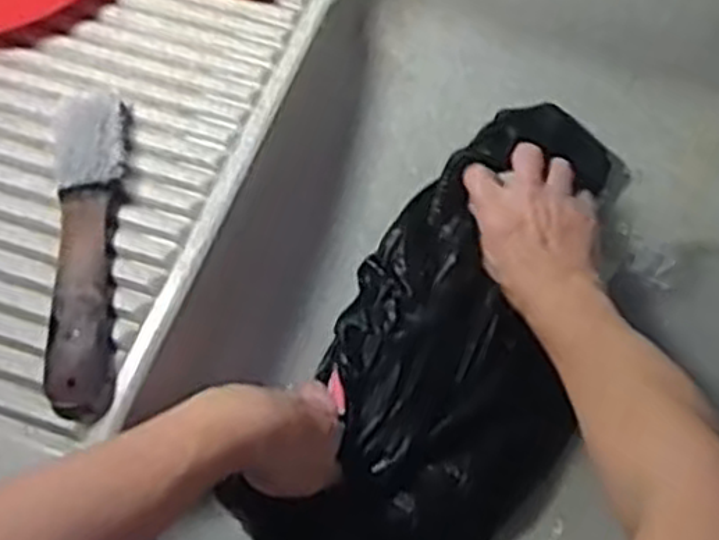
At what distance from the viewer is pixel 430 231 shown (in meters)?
0.709

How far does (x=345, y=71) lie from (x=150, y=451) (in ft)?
1.151

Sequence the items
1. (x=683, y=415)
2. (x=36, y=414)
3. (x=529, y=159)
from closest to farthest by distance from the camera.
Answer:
1. (x=683, y=415)
2. (x=36, y=414)
3. (x=529, y=159)

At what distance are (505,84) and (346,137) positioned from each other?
0.133 meters

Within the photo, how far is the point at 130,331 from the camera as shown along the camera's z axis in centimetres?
58.0

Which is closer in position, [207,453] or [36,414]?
[207,453]

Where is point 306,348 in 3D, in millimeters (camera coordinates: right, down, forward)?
(-36, 56, 703)

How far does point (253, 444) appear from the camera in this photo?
52.0 cm

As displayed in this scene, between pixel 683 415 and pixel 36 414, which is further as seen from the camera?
pixel 36 414

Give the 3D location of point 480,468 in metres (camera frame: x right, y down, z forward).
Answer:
(0.083, 0.132, 0.645)

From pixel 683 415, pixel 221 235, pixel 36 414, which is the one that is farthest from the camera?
pixel 221 235

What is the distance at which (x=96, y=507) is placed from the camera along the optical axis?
0.449 m

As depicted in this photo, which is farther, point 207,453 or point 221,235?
point 221,235

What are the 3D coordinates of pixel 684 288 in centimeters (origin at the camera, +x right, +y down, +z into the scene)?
(25.5, 1.5, 72.0)

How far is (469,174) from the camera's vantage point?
69.8 centimetres

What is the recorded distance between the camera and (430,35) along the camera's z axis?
2.391 ft

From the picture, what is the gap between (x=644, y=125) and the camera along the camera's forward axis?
720 millimetres

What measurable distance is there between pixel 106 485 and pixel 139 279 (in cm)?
16.2

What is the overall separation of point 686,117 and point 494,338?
231 millimetres

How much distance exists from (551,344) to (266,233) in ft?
0.707

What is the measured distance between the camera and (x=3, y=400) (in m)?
0.566

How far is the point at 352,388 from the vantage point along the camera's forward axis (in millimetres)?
643

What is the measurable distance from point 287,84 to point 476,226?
17.2cm
